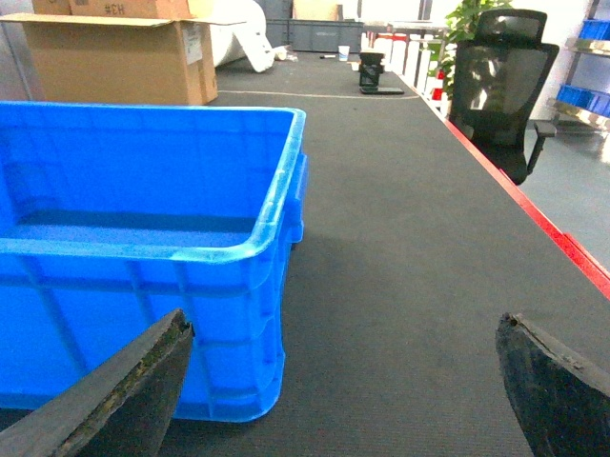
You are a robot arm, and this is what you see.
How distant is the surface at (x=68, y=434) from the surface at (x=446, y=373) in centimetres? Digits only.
33.9

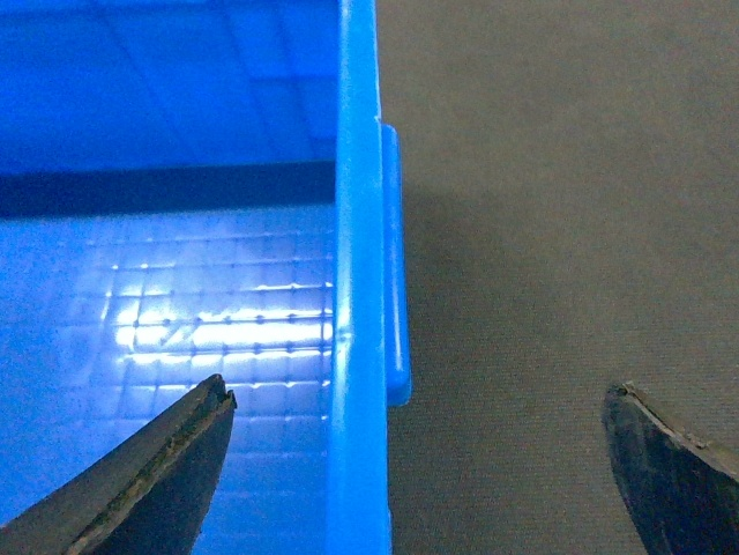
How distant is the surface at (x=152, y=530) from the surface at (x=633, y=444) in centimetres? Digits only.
8.7

